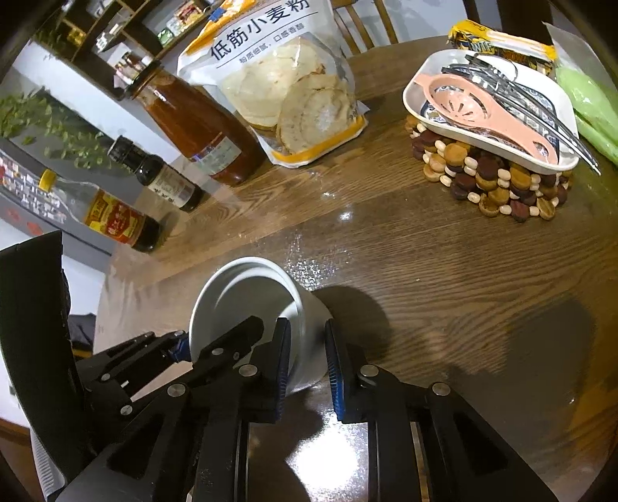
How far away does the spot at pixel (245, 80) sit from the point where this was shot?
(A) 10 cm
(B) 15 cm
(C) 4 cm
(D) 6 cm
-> B
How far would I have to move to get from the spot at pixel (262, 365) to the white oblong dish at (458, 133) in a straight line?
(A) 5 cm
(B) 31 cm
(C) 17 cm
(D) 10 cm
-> C
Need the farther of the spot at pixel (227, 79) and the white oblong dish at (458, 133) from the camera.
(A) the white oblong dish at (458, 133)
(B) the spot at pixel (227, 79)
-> B
